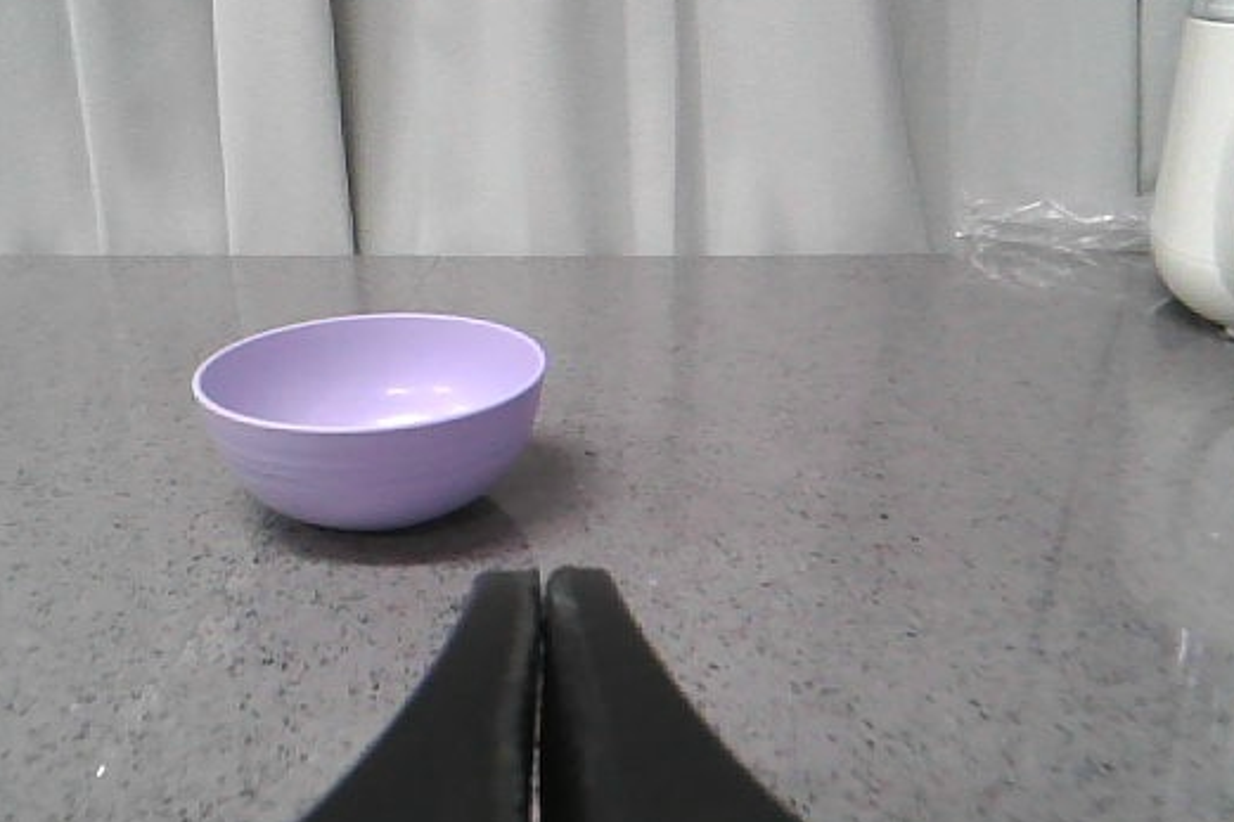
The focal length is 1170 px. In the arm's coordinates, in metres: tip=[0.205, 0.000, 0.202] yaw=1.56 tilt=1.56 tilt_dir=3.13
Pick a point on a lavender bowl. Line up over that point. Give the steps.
Lavender bowl: pixel (418, 387)
Going straight down, the gripper lands: below the picture
Offset right in the picture ≈ -0.049 m
Offset up in the picture ≈ 0.360 m
Picture right, in the arm's axes = (cos(yaw), sin(yaw)) = (cos(1.56), sin(1.56)) = (0.011, 1.000)
Picture up, in the arm's axes = (-sin(yaw), cos(yaw)) = (-1.000, 0.011)
Move = offset right * picture right + offset up * picture up = -0.049 * (0.011, 1.000) + 0.360 * (-1.000, 0.011) = (-0.361, -0.045) m
Goal = tip + move = (0.205, 0.000) + (-0.361, -0.045) = (-0.156, -0.045) m
Distance to move = sqrt((-0.361)^2 + (-0.045)^2) = 0.364 m
Already lined up (within 0.02 m)? 0.364 >= 0.02, so no
